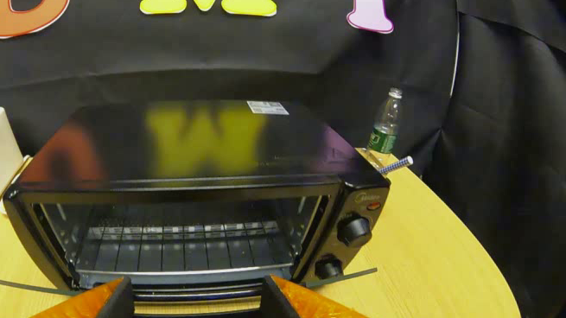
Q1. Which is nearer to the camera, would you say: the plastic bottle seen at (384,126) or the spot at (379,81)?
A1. The plastic bottle seen at (384,126) is nearer the lens.

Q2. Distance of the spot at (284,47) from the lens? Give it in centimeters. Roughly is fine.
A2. It's 65 cm away.

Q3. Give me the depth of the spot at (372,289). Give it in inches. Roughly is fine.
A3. Depth: 13 in.

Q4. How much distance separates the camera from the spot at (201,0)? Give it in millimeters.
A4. Depth: 527 mm.

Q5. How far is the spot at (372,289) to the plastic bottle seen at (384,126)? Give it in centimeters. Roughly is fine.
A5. Just about 36 cm.

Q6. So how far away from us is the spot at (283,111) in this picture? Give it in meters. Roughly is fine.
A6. 0.34 m.

